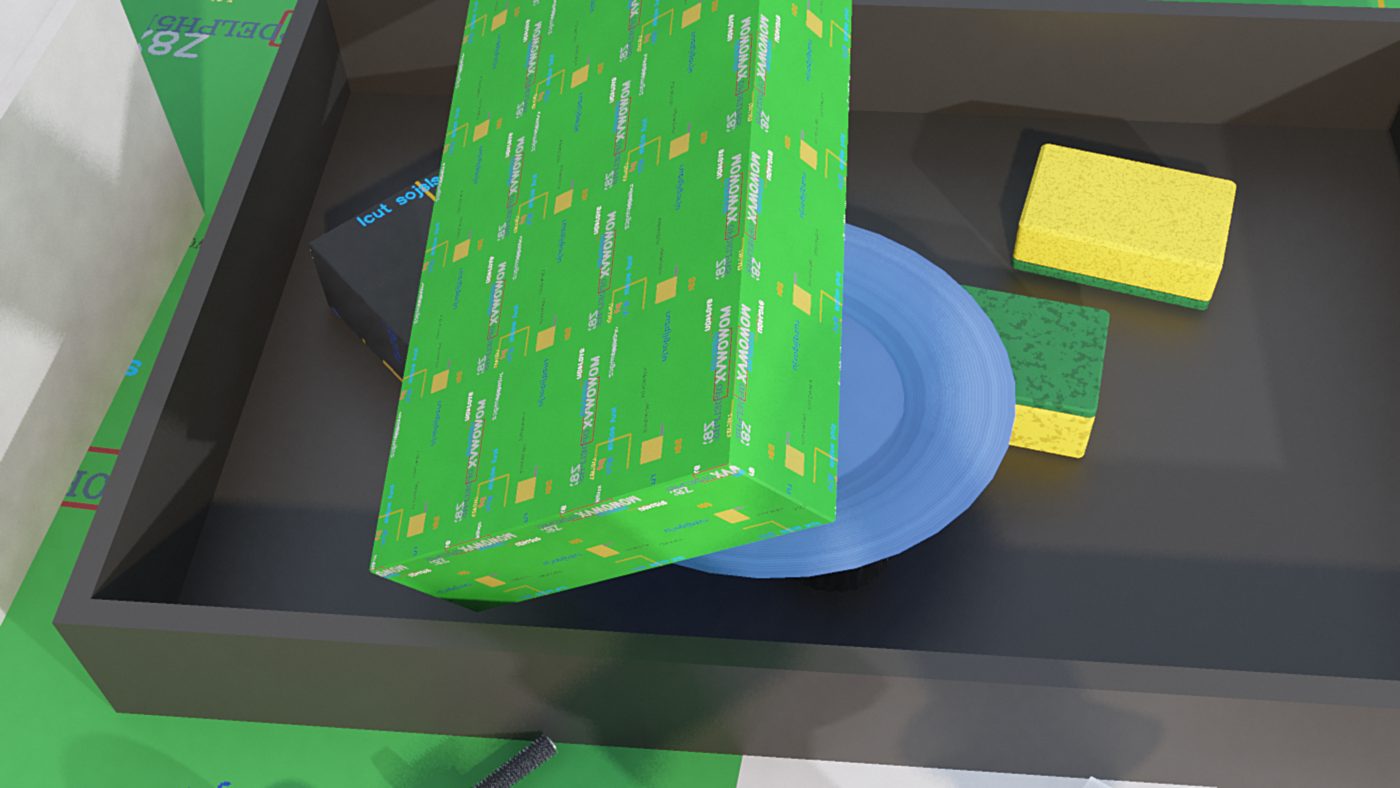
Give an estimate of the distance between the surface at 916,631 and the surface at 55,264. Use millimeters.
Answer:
412mm.
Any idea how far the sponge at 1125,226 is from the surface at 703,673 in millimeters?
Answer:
332mm.
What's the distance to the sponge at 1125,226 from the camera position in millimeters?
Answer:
749mm.
